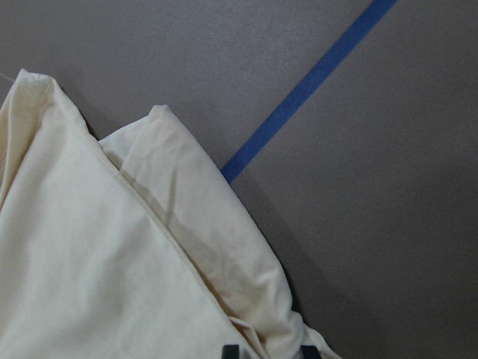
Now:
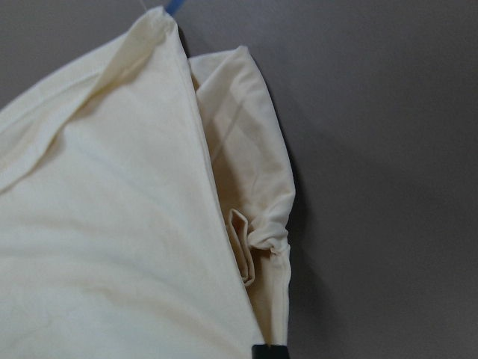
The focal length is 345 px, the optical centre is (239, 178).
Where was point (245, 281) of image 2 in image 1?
out of view
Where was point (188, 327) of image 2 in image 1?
out of view
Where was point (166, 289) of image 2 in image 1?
out of view
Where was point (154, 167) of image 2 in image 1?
out of view
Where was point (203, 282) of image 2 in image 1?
out of view
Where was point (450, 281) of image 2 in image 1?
out of view
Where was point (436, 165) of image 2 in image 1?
out of view
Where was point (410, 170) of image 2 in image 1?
out of view
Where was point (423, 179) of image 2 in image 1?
out of view
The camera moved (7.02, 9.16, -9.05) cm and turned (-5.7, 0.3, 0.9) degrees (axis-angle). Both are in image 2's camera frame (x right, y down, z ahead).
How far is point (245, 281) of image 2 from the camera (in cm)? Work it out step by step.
Match in image 1: out of view, so can't triangulate
Depth: about 24.2 cm
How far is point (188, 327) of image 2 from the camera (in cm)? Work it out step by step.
Match in image 1: out of view, so can't triangulate
Depth: about 25.2 cm
